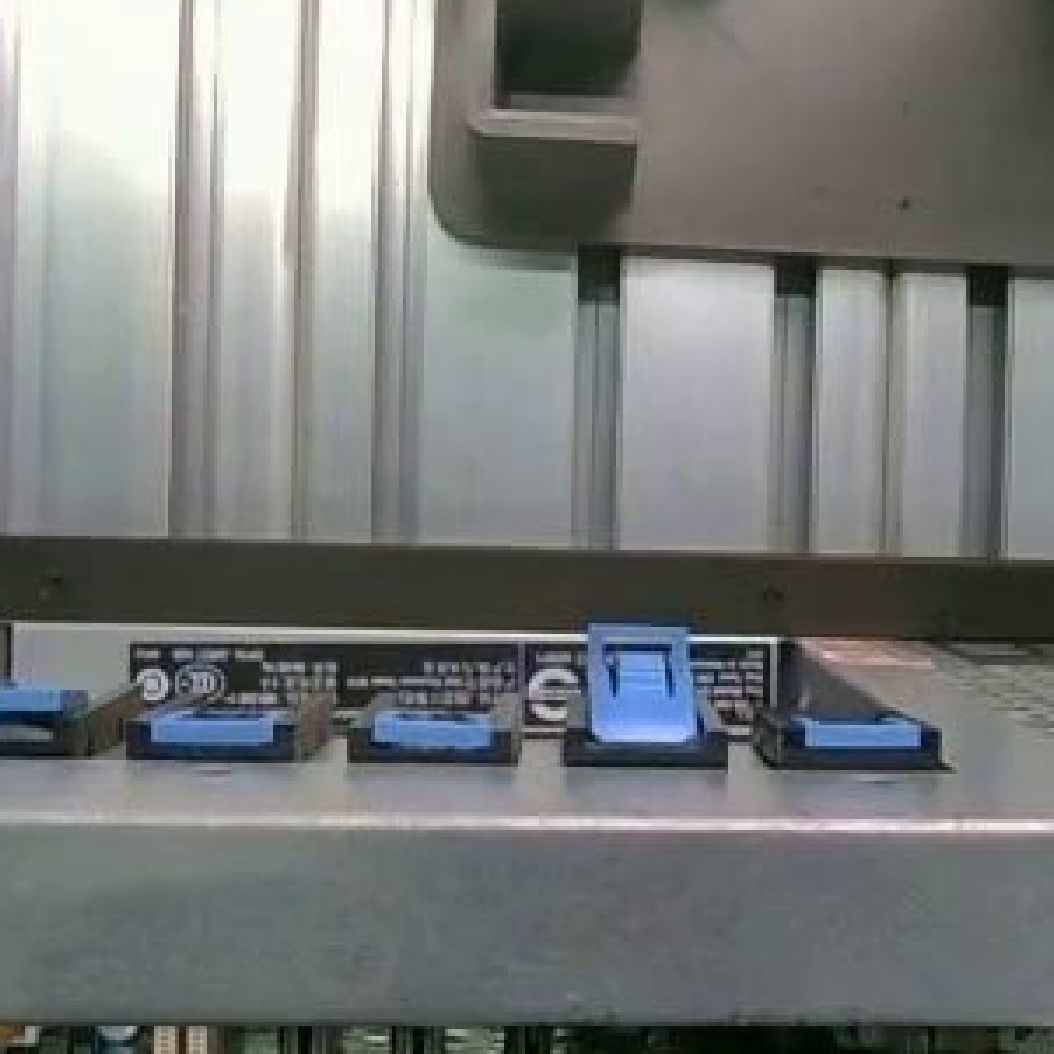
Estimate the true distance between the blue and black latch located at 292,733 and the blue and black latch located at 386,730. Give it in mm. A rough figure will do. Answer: about 9 millimetres
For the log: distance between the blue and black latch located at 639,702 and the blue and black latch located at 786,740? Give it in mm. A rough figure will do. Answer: about 17 millimetres
